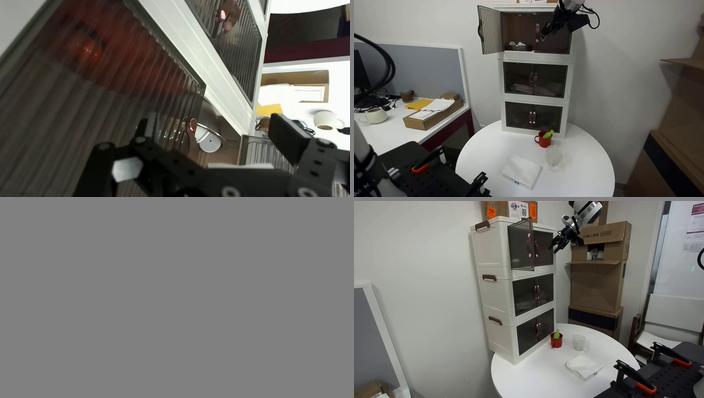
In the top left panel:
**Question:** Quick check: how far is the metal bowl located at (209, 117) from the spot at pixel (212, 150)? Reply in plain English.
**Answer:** About 92 mm.

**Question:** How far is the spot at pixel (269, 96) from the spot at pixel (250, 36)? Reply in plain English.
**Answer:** I'd say 855 mm.

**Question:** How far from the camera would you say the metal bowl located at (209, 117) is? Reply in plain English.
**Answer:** Depth: 362 mm.

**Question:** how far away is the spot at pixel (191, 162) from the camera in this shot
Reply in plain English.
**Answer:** It's 91 mm away.

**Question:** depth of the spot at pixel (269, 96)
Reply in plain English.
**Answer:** Somewhere near 1211 mm.

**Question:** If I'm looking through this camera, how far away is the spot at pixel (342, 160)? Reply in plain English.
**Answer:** About 111 mm from the camera.

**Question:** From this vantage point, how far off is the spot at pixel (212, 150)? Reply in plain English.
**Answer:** It's 417 mm away.

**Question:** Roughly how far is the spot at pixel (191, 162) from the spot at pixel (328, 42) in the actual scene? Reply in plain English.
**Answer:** Straight line: 1278 mm.

